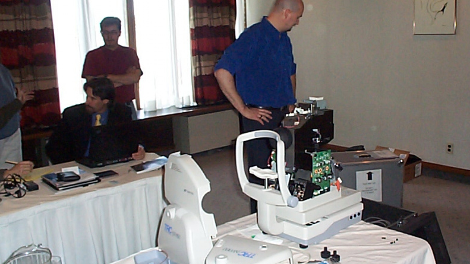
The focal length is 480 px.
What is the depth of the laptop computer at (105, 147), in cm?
277.5
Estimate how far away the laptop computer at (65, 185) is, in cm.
241.6
